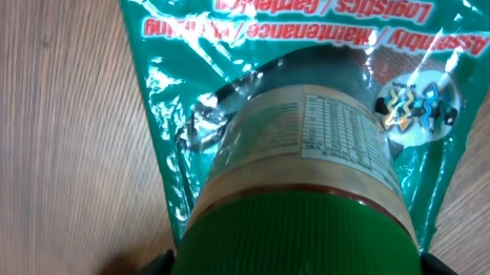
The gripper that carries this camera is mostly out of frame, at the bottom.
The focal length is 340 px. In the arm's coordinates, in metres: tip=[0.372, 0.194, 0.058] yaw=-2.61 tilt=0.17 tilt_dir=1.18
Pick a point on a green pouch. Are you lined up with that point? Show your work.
Green pouch: pixel (407, 20)
Where the gripper would land: (317, 146)
Error right in the picture ~ 0.028 m
Error up in the picture ~ 0.058 m
Picture right, in the arm's axes = (cos(yaw), sin(yaw)) = (cos(-2.61), sin(-2.61)) = (-0.862, -0.507)
Picture up, in the arm's axes = (-sin(yaw), cos(yaw)) = (0.507, -0.862)
Move = error right * picture right + error up * picture up = 0.028 * (-0.862, -0.507) + 0.058 * (0.507, -0.862) = (0.005, -0.064) m
New position = tip + move = (0.372, 0.194) + (0.005, -0.064) = (0.377, 0.130) m
Length of the move = sqrt(0.005**2 + (-0.064)**2) = 0.064 m
Lined up (within 0.02 m)? 0.064 >= 0.02, so no
